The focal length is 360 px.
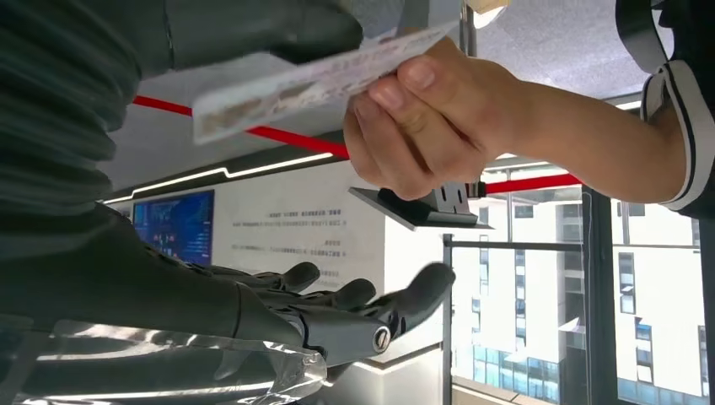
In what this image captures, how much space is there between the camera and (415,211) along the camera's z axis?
1.139 meters

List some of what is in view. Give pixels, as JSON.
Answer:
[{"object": "ID card", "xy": [313, 84]}]

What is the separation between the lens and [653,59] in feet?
2.544
